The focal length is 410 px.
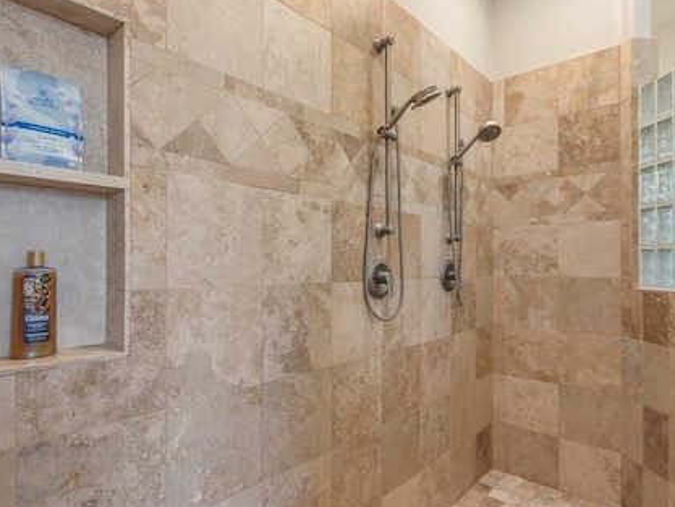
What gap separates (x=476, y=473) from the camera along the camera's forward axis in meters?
2.05

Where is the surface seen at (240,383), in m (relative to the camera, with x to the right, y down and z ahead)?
(-0.25, 0.34, 1.08)

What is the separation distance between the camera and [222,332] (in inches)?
41.3

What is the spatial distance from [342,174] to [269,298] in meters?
0.49

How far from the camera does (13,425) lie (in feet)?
2.45

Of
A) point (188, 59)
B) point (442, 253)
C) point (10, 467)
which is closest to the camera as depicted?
point (10, 467)

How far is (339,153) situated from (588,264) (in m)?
1.37

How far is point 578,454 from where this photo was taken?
195 centimetres

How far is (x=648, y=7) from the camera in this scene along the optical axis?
1.86m

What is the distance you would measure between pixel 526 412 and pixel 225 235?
72.7 inches

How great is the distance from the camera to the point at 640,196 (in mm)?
1830

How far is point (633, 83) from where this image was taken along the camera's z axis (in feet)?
6.04

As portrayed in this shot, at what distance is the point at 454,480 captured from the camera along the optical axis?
6.13 feet

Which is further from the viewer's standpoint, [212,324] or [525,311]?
[525,311]

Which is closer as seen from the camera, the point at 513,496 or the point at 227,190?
the point at 227,190

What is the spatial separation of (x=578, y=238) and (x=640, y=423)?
85cm

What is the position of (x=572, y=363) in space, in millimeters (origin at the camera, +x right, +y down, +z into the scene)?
(1143, 537, 1969)

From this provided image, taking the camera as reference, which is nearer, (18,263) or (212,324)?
(18,263)

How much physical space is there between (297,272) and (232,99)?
501 mm

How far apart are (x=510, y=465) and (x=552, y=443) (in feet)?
0.89

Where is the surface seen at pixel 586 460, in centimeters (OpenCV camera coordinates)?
(119, 99, 192)

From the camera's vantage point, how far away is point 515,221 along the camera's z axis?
215cm

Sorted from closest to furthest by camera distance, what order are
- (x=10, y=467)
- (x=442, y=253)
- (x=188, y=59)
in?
1. (x=10, y=467)
2. (x=188, y=59)
3. (x=442, y=253)
